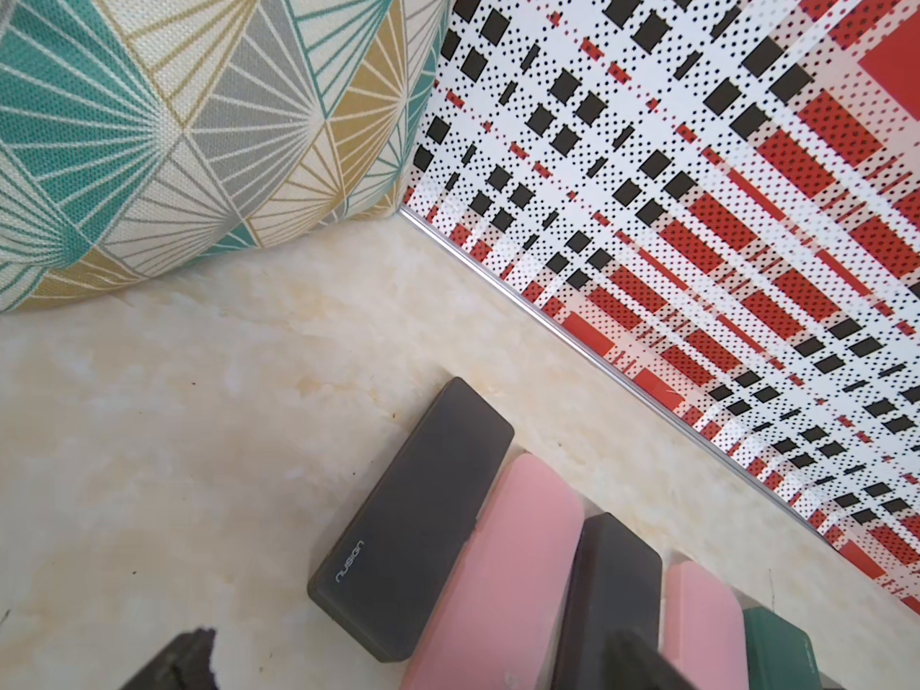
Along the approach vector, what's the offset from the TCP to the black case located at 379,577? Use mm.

144 mm

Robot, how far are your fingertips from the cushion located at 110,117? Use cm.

23.2 cm

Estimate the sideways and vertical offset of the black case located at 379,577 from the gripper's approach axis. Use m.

left 0.014 m and down 0.136 m

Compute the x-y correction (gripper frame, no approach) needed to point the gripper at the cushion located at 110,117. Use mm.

left 126 mm and up 88 mm

